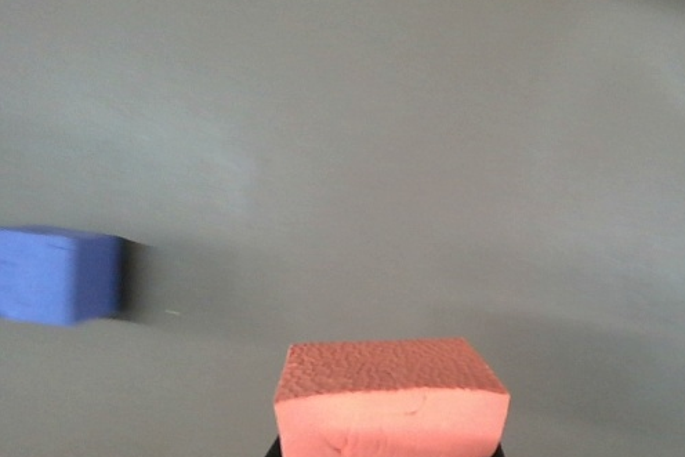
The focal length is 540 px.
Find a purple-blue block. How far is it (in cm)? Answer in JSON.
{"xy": [50, 276], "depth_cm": 34.5}
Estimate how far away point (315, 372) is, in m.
0.15
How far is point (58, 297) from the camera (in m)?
0.35
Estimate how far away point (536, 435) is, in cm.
43.2
